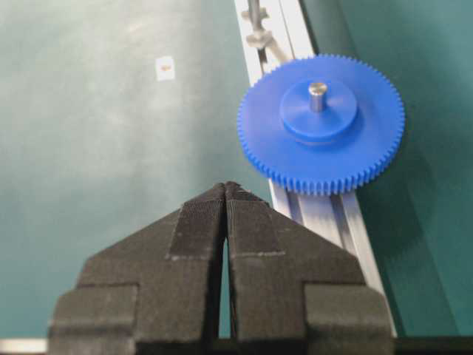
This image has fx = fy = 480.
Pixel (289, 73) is six centimetres above the work surface.
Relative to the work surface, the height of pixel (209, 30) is zero centimetres.
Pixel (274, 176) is five centimetres above the work surface.
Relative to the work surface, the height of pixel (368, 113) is five centimetres.
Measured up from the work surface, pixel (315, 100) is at seven centimetres.
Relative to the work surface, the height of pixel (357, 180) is five centimetres.
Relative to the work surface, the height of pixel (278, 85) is six centimetres.
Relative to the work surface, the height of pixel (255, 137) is five centimetres.
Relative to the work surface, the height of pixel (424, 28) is zero centimetres.
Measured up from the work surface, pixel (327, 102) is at six centimetres.
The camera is thirty-three centimetres above the work surface.
